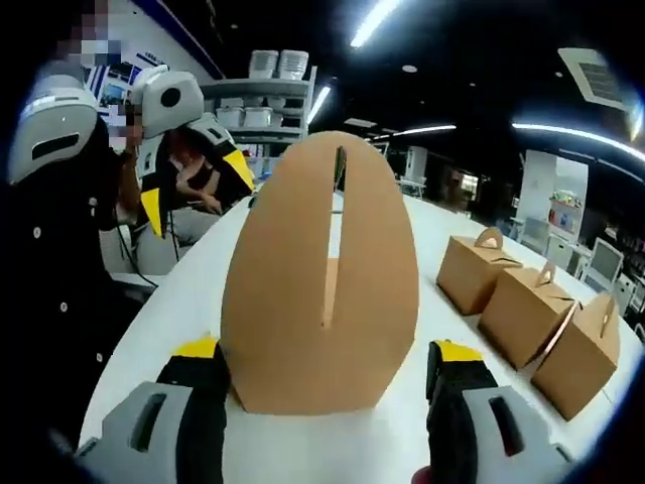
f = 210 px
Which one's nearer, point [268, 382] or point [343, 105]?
point [268, 382]

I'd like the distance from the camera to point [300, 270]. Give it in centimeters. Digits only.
7.2

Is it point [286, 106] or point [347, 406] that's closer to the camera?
point [347, 406]

